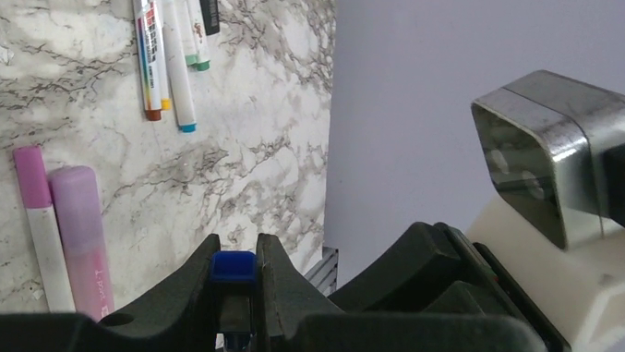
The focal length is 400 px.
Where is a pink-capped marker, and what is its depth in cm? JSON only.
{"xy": [74, 181], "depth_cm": 20.7}
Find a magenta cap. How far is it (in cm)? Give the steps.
Pixel: (30, 168)
Opposite edges: (25, 147), (38, 208)
Apparent size = sqrt((38 - 25)**2 + (208 - 147)**2) = 62 px
Actual size ~ 3.0 cm
Distance from the camera = focal length * actual size / apparent size = 400 * 3.0 / 62 = 19.4 cm
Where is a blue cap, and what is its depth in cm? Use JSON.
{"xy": [234, 264], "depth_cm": 11.7}
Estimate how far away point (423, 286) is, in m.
0.134
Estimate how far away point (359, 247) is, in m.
0.673
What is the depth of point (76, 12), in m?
0.214
